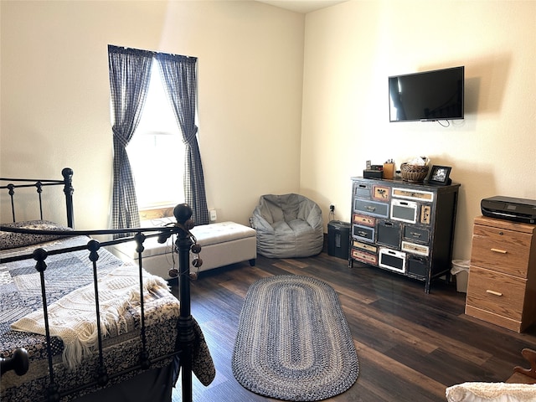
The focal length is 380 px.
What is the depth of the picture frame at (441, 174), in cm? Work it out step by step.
Endpoints: (427, 179), (451, 179)
Real span ≈ 22.2 cm
Apparent span = 451 − 427 = 24 px
Distance from the camera = focal length × real span ÷ apparent span = 380 × 22.2 ÷ 24 = 351.5 cm
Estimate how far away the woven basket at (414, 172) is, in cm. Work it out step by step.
Endpoints: (400, 171), (427, 175)
Real span ≈ 25.8 cm
Apparent span = √((427 − 400)² + (175 − 171)²) = 27 px
Distance from the camera = focal length × real span ÷ apparent span = 380 × 25.8 ÷ 27 = 363.1 cm
